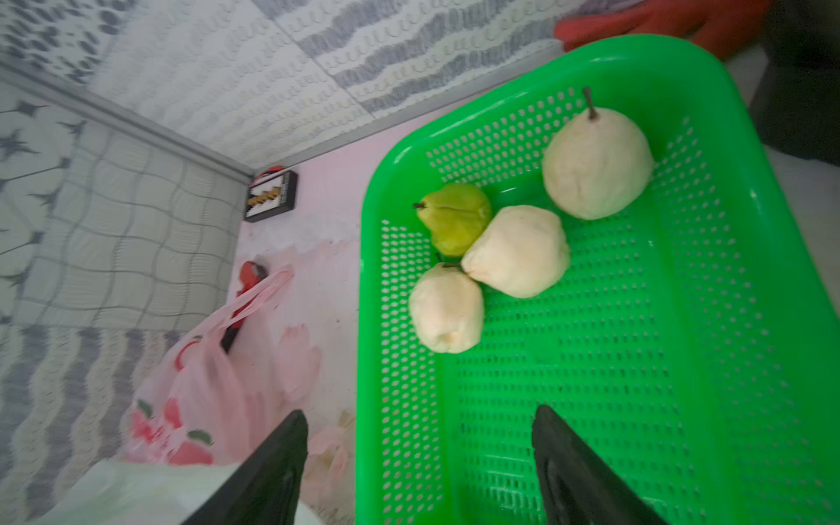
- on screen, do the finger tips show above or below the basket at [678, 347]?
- In the picture, the finger tips are below the basket at [678, 347].
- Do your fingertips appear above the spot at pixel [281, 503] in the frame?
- Yes.
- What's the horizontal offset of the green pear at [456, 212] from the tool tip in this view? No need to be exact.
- The horizontal offset in the image from the tool tip to the green pear at [456, 212] is 0.03 m right.
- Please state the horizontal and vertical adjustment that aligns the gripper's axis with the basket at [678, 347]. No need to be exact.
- The sideways and vertical offset from the gripper's axis to the basket at [678, 347] is 0.19 m right and 0.06 m down.
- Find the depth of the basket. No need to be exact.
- Along the camera's viewing axis, the basket is 0.21 m out.
